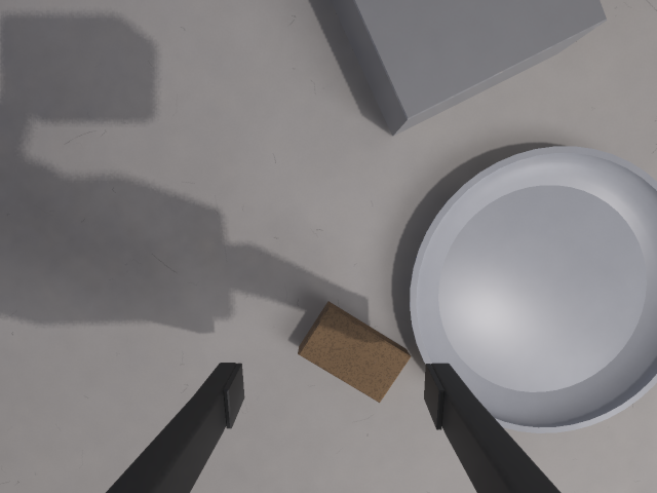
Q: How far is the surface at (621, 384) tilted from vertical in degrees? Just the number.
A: 60
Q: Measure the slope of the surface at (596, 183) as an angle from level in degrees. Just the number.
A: 20
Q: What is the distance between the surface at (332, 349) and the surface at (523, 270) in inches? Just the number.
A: 4.3
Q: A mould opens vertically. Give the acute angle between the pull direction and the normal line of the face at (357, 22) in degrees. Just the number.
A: 89
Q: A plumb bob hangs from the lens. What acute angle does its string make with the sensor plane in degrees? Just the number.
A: 84
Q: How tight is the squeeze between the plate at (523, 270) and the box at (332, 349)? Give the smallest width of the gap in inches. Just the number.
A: 0.2
